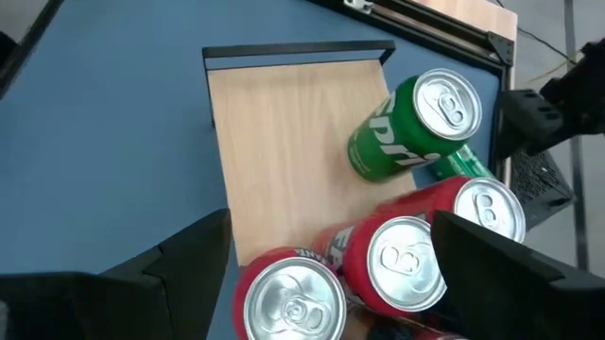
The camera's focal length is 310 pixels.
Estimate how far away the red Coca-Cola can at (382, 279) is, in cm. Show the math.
True span ≈ 5.6 cm
Edge pixels: (365, 218), (392, 315)
Apparent span = √((392 − 365)² + (315 − 218)²) = 101 px
Distance from the camera = focal length × true span ÷ apparent span = 310 × 5.6 ÷ 101 = 17.2 cm
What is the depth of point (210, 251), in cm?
8.5
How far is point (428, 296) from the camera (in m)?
0.17
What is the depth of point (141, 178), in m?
0.41
